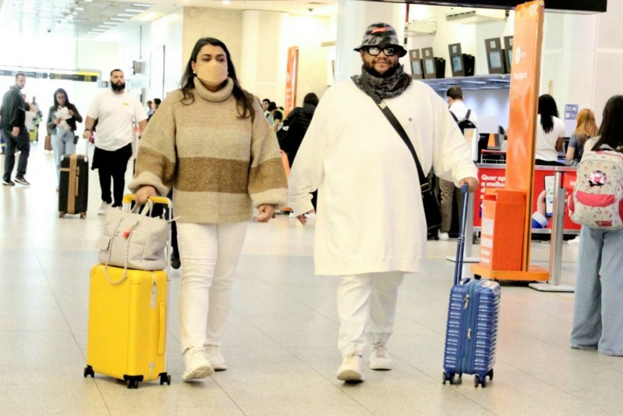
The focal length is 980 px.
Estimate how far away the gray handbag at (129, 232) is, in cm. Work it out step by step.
Edge pixels: (98, 238), (169, 238)
Physical size ≈ 29.6 cm
Size in the image = 169 - 98 = 71 px
Depth = focal length × physical size / size in the image = 980 × 29.6 / 71 = 408.6 cm
